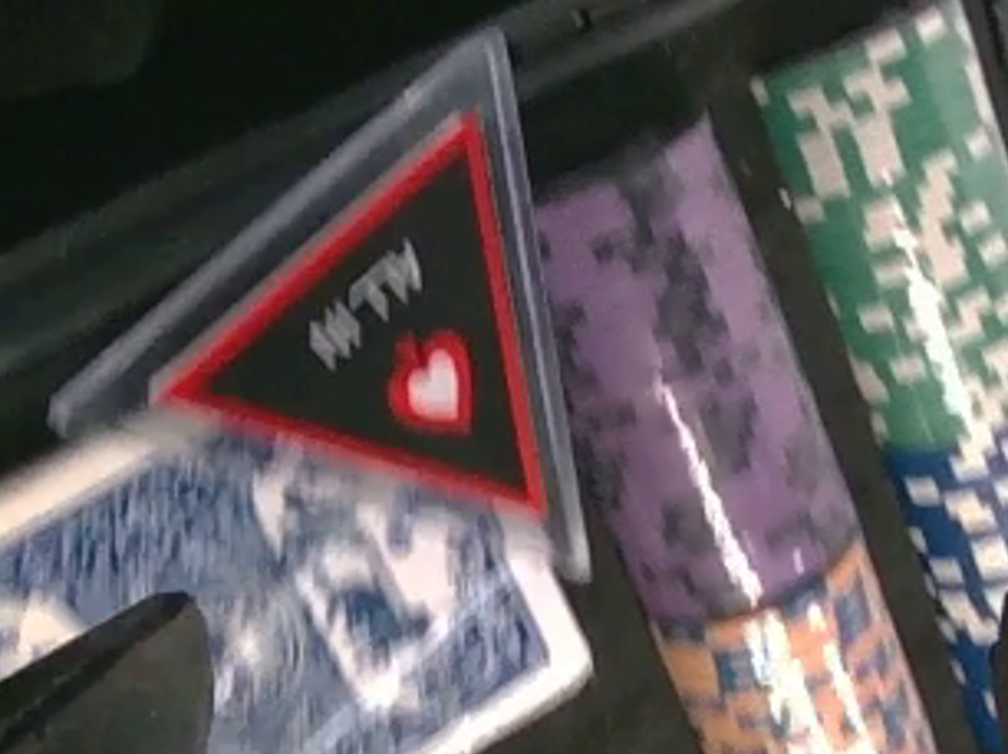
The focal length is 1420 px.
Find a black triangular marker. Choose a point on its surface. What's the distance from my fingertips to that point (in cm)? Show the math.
Where the fingertips would meet: pixel (598, 622), depth ≈ 14.9 cm
Black triangular marker: pixel (357, 340), depth ≈ 17.7 cm
Ahead = object depth - fingertip depth = 17.7 - 14.9 = 2.8 cm
Right of the fingertips ≈ -3.0 cm
Down from the fingertips ≈ -3.2 cm
Straight-line distance = √(ahead² + right² + down²) = √(2.8² + (-3.0)² + (-3.2)²) = 5.2 cm
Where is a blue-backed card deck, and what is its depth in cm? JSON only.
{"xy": [396, 643], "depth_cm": 19.3}
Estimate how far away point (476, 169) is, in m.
0.181
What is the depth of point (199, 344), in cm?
17.0
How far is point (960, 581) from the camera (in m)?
0.249
